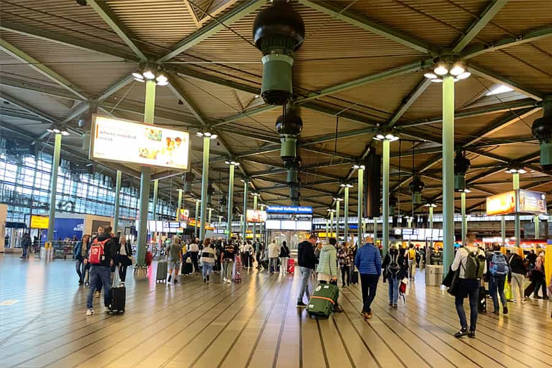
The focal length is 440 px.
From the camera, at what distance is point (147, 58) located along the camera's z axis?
50.1ft

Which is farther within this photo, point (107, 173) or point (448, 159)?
point (107, 173)

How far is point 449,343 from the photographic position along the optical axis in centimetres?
684

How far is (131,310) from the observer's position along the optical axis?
8.96 meters

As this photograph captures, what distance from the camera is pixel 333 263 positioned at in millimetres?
9906

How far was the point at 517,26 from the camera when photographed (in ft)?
38.8

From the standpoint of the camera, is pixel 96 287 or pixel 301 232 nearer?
pixel 96 287

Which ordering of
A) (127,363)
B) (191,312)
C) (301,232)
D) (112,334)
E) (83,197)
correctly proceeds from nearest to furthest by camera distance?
(127,363) → (112,334) → (191,312) → (301,232) → (83,197)

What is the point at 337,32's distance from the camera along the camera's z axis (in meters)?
12.8

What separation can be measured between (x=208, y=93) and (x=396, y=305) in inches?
486

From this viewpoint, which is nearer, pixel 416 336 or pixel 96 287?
pixel 416 336

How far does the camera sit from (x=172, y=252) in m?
14.5

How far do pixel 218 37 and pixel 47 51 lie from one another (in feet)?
22.0

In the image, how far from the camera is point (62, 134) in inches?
1051

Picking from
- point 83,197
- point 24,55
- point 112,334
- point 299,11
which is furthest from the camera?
point 83,197

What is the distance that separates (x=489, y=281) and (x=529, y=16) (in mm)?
6882

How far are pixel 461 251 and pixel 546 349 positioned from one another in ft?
6.21

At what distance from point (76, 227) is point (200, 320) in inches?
1071

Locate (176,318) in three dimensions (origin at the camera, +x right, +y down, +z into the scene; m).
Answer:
(-1.88, 2.53, 8.25)

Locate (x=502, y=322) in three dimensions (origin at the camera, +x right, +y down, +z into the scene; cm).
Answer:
(474, 290, 918)

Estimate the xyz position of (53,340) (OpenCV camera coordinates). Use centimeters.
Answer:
(-313, 220, 614)

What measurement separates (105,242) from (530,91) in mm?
15332

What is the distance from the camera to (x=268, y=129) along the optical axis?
24625 mm
